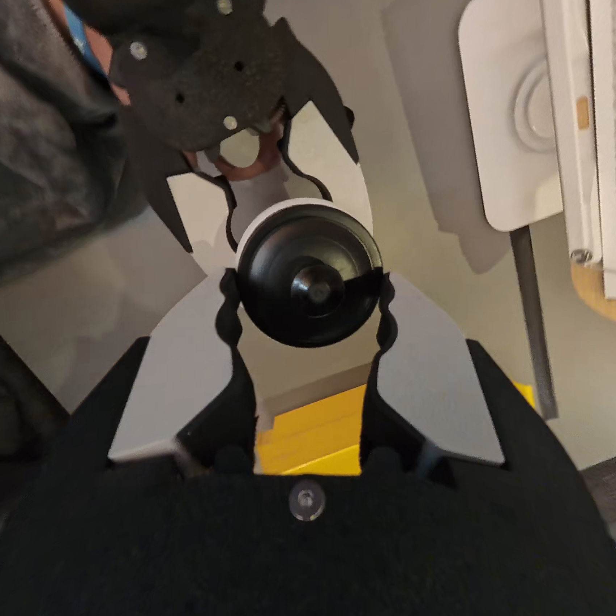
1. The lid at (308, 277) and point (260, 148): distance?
4.6 inches.
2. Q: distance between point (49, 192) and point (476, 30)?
15.8 inches.
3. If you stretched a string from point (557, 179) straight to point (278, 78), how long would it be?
13.8 inches.
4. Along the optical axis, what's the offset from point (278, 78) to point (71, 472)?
-2.9 inches.
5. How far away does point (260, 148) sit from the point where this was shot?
7.2 inches.
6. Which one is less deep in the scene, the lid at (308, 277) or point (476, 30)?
The lid at (308, 277).
